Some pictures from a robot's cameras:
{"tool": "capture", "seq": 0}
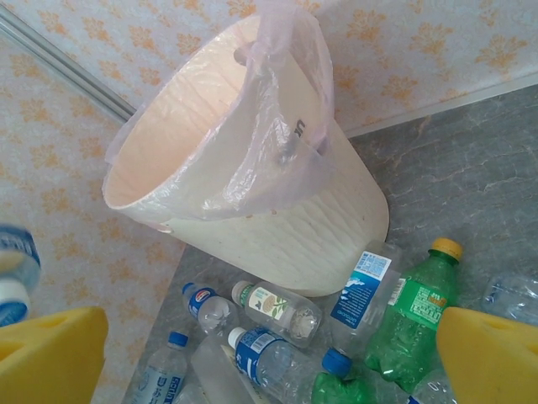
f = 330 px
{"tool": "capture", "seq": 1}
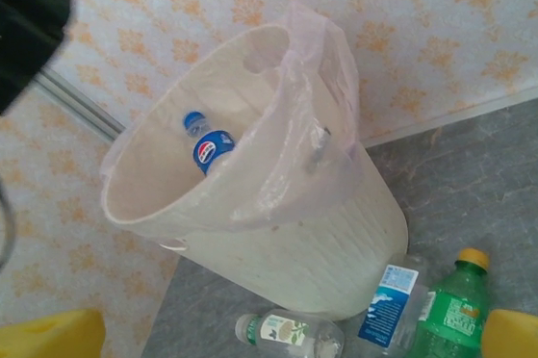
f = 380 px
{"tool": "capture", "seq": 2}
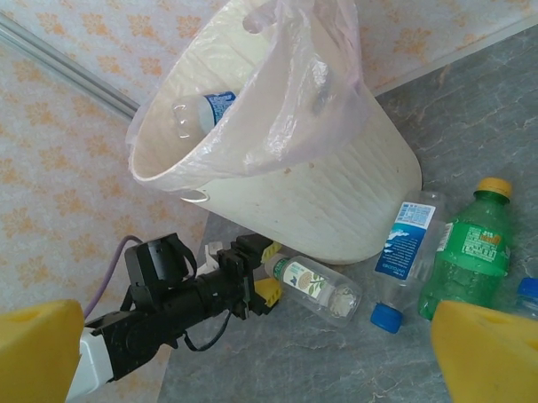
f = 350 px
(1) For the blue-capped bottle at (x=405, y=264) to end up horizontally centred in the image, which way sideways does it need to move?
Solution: Left.
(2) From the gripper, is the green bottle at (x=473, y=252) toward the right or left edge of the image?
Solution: Right.
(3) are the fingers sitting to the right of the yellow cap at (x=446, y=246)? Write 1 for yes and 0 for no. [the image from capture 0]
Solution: 0
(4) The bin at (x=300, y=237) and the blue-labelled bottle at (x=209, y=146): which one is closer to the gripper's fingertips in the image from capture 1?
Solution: The bin.
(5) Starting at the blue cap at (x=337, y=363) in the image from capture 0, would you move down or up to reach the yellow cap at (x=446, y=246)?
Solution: Up.
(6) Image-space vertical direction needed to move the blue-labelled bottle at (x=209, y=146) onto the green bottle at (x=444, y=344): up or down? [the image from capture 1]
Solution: Down.
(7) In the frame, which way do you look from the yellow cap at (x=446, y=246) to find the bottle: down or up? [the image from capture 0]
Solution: Down.
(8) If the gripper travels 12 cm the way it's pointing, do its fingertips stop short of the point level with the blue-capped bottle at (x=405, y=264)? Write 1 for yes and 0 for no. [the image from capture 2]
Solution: 1
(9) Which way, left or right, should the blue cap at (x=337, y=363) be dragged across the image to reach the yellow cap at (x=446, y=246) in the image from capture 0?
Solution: Right.
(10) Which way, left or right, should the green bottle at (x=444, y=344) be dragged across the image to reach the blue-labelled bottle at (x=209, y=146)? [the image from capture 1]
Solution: Left.
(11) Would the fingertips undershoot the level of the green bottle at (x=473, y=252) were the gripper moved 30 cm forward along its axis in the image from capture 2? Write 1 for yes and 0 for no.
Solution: 0
